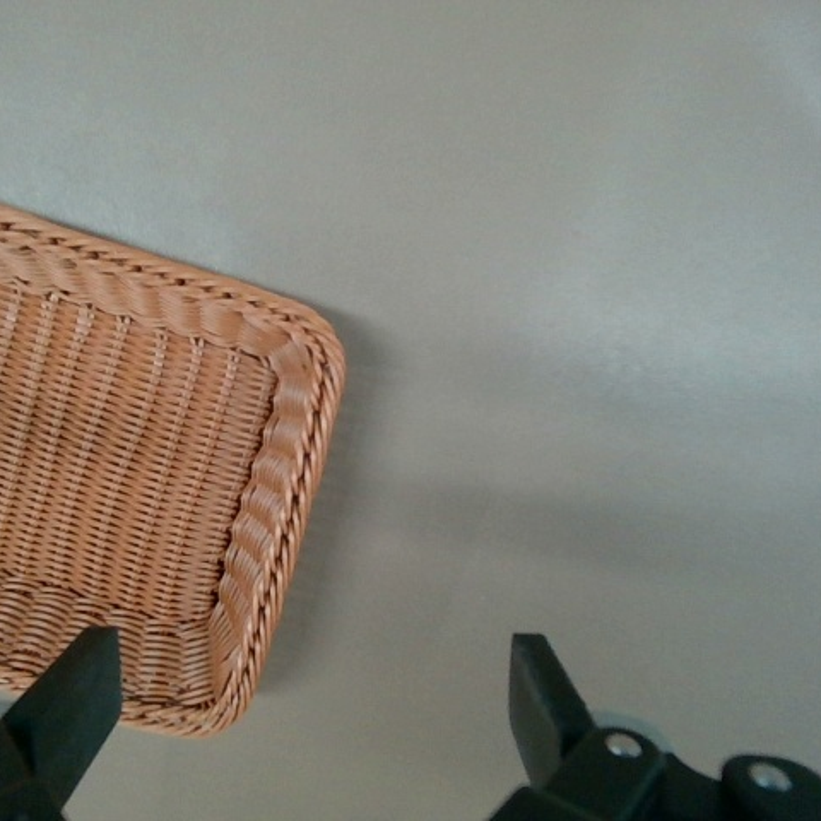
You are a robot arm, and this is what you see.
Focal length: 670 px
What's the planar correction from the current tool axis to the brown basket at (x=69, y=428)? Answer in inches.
6.3 inches left / 1.4 inches up.
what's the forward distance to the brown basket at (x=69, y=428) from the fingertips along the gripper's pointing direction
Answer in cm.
22.9 centimeters.
